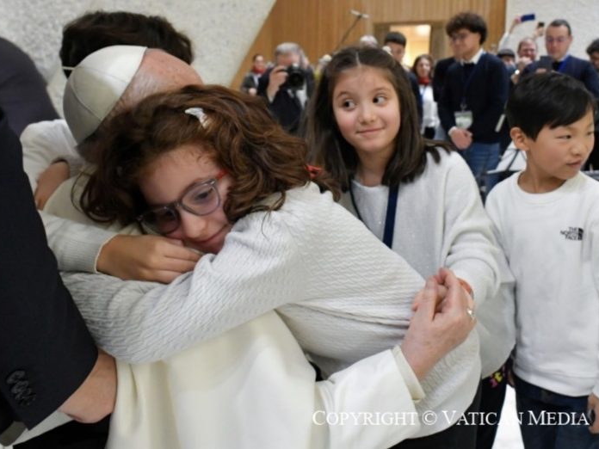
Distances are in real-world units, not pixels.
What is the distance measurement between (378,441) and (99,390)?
37 cm

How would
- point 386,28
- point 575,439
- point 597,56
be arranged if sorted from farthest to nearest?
point 386,28
point 597,56
point 575,439

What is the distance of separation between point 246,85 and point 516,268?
17.3ft

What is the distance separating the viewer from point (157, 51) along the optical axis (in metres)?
0.96

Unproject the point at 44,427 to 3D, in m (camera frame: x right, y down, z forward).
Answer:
(-0.33, 0.26, 0.80)

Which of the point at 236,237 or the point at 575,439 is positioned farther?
the point at 575,439

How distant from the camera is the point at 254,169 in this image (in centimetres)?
88

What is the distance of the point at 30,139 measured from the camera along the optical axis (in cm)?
133

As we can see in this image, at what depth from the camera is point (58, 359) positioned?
654 millimetres

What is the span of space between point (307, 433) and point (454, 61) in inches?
185

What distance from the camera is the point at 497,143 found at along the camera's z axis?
4.69 metres

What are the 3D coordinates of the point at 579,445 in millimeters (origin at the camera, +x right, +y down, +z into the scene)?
(654, 517, 1438)

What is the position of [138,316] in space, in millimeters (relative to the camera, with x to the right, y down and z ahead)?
(-197, 113, 762)

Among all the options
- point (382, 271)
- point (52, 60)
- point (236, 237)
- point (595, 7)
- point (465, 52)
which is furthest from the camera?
point (595, 7)

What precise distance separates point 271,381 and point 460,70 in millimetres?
4264

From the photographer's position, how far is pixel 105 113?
0.91m

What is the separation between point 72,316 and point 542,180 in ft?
3.91

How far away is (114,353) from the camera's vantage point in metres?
0.76

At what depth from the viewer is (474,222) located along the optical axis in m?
1.34

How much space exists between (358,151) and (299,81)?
120 inches

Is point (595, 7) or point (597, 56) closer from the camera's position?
point (597, 56)

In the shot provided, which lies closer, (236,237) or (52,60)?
(236,237)

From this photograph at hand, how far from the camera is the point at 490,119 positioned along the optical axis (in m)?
4.56
